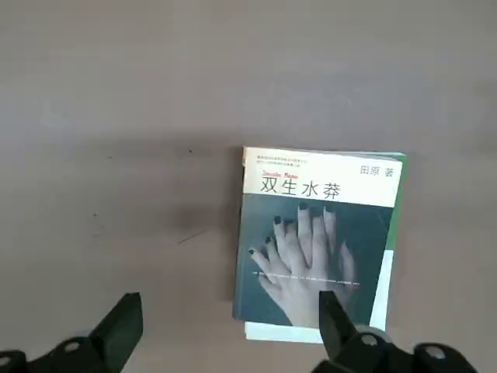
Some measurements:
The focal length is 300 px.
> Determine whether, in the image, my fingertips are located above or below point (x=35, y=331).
above
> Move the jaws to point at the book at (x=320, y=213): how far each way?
right 0.086 metres, up 0.006 metres
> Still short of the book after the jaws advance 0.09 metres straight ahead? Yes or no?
yes
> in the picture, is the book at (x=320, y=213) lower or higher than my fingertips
higher
